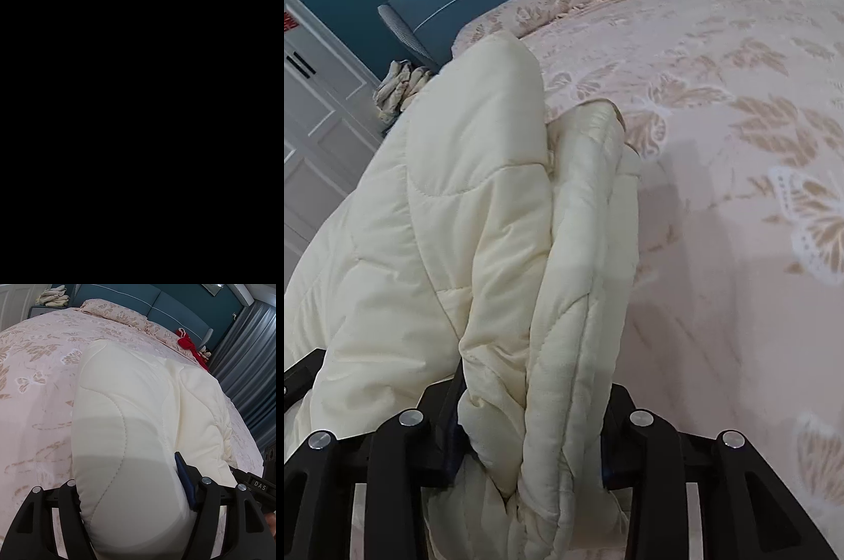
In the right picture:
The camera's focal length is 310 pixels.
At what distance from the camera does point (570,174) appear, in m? It's roughly 0.109 m from the lens.
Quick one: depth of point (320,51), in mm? It's roughly 1066 mm from the lens.
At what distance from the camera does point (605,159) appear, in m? The depth is 0.111 m.
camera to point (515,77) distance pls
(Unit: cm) I'd say 11.6 cm.
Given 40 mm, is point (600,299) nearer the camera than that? no
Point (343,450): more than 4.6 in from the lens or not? no
